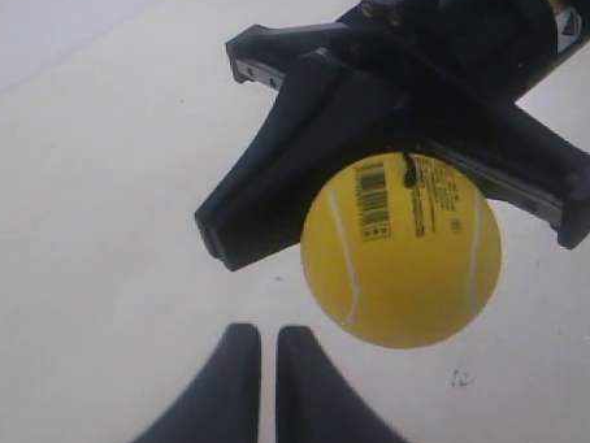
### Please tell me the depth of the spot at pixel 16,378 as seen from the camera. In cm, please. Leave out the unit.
37.4

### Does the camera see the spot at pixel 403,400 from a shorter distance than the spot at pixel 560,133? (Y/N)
Y

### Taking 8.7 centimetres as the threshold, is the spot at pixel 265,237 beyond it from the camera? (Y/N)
Y

